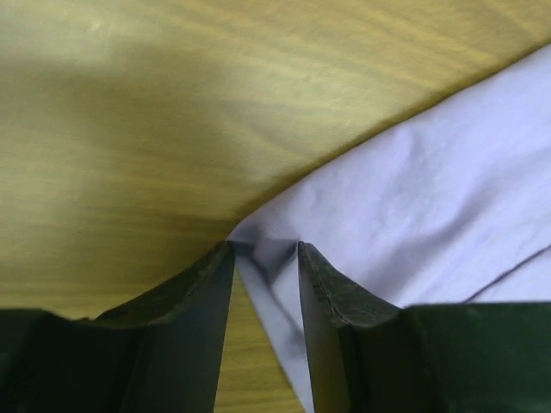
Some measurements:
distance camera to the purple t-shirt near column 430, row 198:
171 mm
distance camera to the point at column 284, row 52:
132 mm
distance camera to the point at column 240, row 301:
163 mm
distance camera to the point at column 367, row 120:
156 mm
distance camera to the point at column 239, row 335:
170 mm
